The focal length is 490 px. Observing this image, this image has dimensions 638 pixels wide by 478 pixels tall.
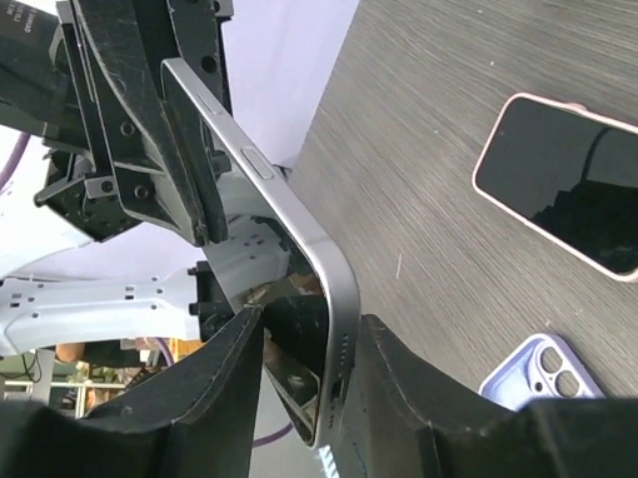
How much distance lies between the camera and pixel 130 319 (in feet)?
1.554

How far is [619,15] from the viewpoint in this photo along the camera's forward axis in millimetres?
298

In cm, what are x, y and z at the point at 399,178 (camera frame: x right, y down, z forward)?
(7.8, -5.8, 48.0)

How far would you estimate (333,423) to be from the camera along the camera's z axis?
13.1 centimetres

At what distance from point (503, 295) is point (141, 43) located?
0.892 ft

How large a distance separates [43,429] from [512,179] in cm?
33.9

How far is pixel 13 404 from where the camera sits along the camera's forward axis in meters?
0.035

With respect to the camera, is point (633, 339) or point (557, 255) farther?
point (557, 255)

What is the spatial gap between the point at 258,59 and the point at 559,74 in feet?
1.517

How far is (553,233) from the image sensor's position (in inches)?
11.81

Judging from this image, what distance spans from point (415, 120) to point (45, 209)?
1.064 ft

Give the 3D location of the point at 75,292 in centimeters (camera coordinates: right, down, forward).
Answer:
(-23.7, 5.2, 47.1)

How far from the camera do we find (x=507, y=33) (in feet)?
1.247

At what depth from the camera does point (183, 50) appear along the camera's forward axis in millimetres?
215

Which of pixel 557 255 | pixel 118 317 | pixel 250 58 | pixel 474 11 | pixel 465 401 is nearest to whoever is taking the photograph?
pixel 465 401

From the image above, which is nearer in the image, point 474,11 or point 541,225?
point 541,225

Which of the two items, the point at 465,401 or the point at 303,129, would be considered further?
the point at 303,129

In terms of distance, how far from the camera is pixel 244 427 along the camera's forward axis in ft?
0.378

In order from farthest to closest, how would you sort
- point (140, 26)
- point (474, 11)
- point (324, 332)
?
point (474, 11) → point (140, 26) → point (324, 332)

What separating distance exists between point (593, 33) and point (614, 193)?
0.114m

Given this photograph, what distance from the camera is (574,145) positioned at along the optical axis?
0.296 meters

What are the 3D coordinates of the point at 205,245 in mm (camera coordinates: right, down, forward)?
(-43, 3, 187)

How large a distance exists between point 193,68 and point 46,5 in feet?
1.575
